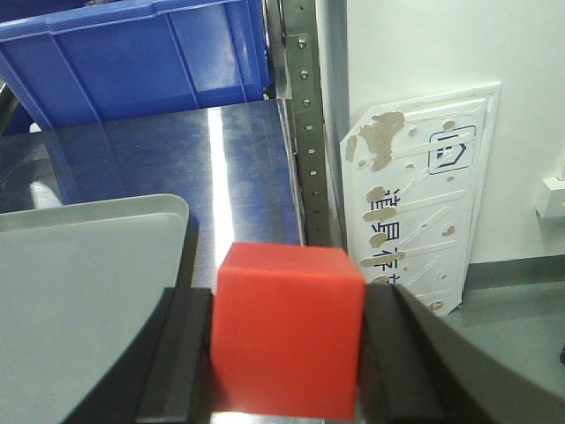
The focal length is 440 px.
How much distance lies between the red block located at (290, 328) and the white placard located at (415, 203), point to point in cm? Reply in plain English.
That's roughly 92.8 cm.
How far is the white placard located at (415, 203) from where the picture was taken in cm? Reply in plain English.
Estimated at 97.4 cm.
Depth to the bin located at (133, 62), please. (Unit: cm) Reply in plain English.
I'd estimate 55.4 cm.
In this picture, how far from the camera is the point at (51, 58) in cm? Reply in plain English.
Approximately 53.5 cm.
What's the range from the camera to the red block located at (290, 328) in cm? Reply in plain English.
Roughly 9.4 cm.
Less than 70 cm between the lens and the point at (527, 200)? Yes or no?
no
